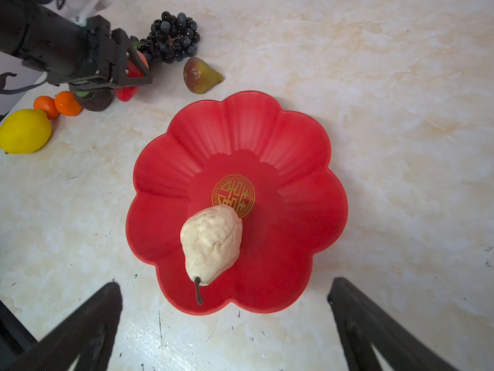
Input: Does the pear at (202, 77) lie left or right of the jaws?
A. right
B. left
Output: B. left
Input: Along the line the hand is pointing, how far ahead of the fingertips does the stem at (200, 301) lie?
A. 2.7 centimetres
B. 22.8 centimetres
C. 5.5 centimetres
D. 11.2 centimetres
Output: C. 5.5 centimetres
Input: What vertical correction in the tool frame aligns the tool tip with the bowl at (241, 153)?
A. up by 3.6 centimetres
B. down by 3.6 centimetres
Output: B. down by 3.6 centimetres
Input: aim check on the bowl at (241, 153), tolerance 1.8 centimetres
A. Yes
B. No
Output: B. No
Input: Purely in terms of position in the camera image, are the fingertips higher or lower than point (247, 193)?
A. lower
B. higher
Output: A. lower
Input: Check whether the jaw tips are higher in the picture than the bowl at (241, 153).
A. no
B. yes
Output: A. no
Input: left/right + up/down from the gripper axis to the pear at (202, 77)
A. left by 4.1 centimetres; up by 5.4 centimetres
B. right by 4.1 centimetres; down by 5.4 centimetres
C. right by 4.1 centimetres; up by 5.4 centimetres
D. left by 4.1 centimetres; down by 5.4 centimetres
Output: A. left by 4.1 centimetres; up by 5.4 centimetres
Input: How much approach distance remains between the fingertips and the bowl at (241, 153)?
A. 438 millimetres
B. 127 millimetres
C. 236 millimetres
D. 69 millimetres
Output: C. 236 millimetres
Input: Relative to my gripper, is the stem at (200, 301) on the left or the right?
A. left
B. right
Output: A. left
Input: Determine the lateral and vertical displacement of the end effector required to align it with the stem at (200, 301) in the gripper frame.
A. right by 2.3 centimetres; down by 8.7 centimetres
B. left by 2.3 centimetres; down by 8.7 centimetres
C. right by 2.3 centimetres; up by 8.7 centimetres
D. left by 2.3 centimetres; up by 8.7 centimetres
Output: B. left by 2.3 centimetres; down by 8.7 centimetres
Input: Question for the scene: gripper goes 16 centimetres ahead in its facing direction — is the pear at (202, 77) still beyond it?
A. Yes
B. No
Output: A. Yes
